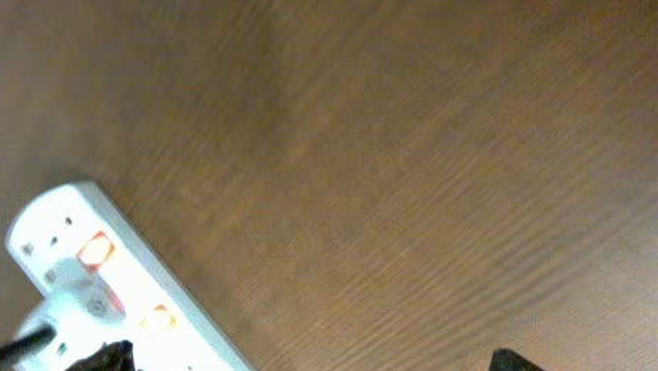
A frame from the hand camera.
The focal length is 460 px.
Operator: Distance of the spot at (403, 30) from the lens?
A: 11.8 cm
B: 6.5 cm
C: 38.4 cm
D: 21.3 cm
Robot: D
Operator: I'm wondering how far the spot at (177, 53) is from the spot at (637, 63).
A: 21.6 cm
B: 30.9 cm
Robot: A
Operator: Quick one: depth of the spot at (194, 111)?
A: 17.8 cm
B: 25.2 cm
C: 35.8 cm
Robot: B
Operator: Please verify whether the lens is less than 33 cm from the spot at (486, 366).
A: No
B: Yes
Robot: B
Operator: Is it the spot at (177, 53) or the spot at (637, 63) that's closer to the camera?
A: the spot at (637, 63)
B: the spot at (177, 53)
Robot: A
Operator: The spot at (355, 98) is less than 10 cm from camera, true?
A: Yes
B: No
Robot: B
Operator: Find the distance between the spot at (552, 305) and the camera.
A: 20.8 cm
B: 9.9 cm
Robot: A
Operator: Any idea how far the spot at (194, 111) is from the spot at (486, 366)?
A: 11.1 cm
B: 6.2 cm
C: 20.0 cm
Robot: C
